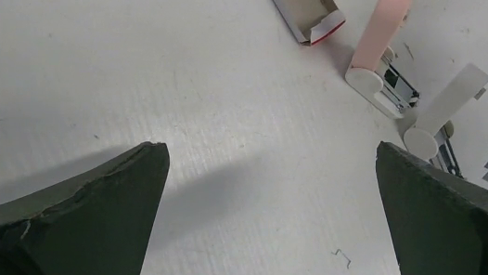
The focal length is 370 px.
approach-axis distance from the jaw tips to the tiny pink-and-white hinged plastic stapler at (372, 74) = 8.3cm
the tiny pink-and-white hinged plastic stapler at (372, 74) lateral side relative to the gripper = right
